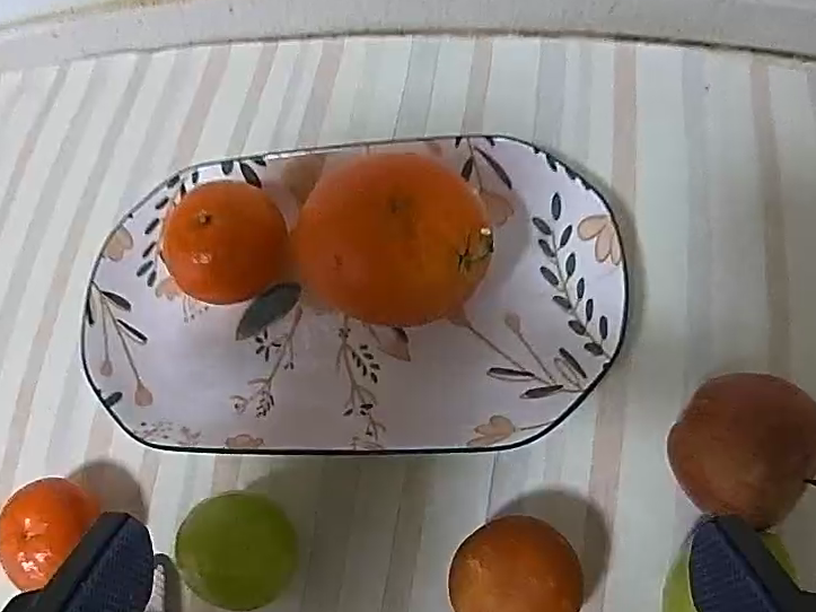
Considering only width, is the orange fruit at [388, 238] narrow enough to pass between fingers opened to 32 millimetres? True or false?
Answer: False.
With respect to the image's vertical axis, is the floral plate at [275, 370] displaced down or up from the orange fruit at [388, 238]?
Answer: Down.
